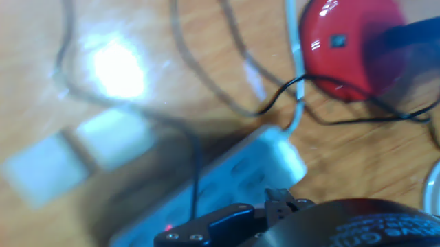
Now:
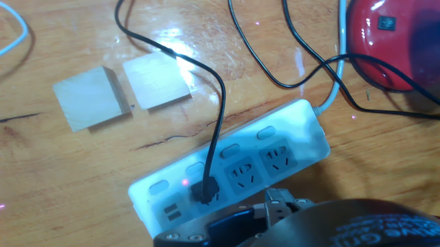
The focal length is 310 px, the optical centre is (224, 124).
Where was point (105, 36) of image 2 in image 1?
[48, 95]
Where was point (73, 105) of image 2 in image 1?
[27, 186]
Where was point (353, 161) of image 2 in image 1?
[326, 174]
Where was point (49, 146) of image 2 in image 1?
[8, 226]
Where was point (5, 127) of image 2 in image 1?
out of view
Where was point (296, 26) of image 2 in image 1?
[251, 52]
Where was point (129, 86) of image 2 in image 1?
[86, 144]
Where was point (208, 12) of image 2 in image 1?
[159, 52]
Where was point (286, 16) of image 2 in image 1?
[240, 44]
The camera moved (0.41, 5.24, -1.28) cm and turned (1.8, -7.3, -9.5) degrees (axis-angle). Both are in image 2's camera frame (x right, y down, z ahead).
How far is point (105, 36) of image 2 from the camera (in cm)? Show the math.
Same point in image 1: (48, 95)
Lens distortion: small
Without the rotation = (48, 95) rotated by (-1.8, 7.3, 9.5) degrees = (103, 82)
Shift in y = 82 - 36 = 46 px
Pixels from centre = 82 - 124 = -42 px
Depth = (focal length * move down - pixels from centre * move ahead) / shift = (310 * 5.24 - (-42) * (-1.28)) / 46 = (1624.4 - 53.76) / 46 = 1570.64 / 46 = 34.1 cm
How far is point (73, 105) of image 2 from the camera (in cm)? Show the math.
Same point in image 1: (27, 186)
Lens distortion: small
Without the rotation = (27, 186) rotated by (-1.8, 7.3, 9.5) degrees = (70, 163)
Shift in y = 163 - 105 = 58 px
Pixels from centre = 163 - 124 = 39 px
Depth = (focal length * move down - pixels from centre * move ahead) / shift = (310 * 5.24 - 39 * (-1.28)) / 58 = (1624.4 - (-49.92)) / 58 = 1674.32 / 58 = 28.9 cm
